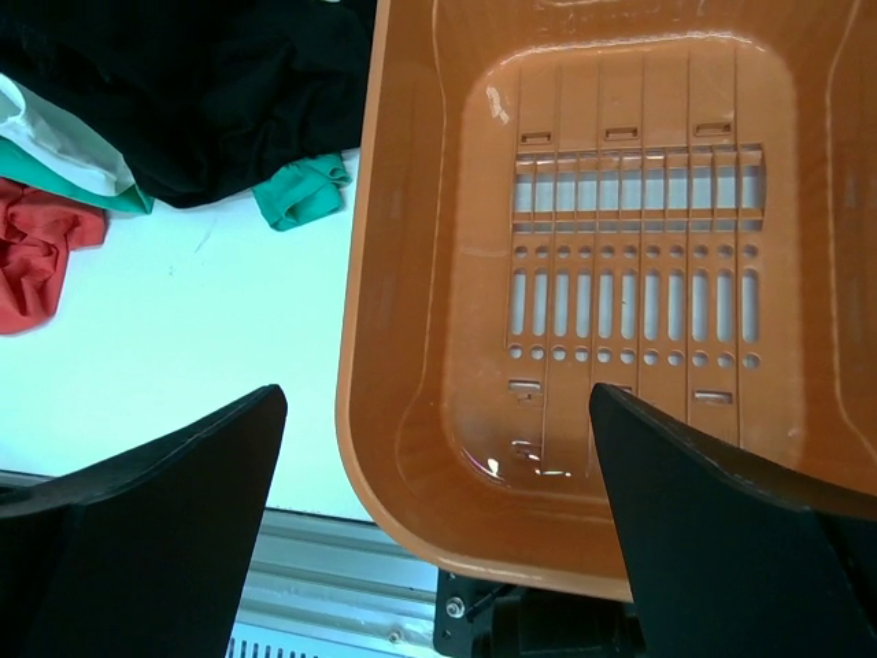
Input: Which side of the image centre has room free of the white garment at <52, 136>, left or right?
Options: left | right
Output: right
Input: After spinning the image a half circle, would the green cloth at <303, 192> lie left or right of centre?
Options: right | left
Output: right
